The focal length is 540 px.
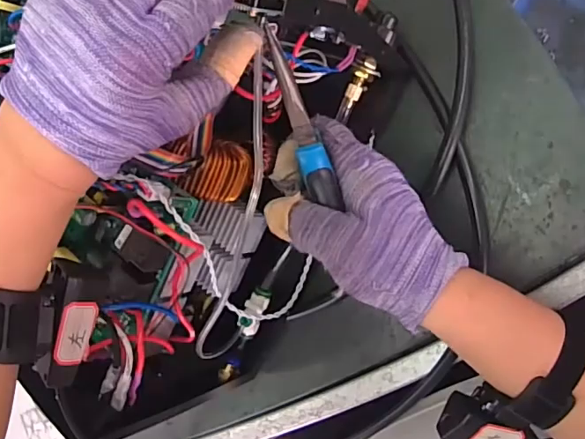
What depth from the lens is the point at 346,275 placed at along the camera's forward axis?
274 mm

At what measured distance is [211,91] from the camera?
24.4 centimetres

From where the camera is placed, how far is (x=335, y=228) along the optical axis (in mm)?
273

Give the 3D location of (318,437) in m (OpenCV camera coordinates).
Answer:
(0.029, 0.234, 0.548)

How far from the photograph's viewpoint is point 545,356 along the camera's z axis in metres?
0.280

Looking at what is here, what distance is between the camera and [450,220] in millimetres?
387

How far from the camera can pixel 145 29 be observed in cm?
18.9

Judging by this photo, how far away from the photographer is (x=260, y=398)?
481 millimetres

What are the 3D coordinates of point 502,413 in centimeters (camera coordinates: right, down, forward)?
(13.3, 12.6, 31.3)

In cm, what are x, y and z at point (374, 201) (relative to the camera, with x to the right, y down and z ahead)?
(4.2, -0.9, 28.0)

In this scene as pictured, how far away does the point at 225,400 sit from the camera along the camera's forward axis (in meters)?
0.496

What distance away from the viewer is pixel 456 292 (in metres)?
0.279

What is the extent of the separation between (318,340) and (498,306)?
0.187 m
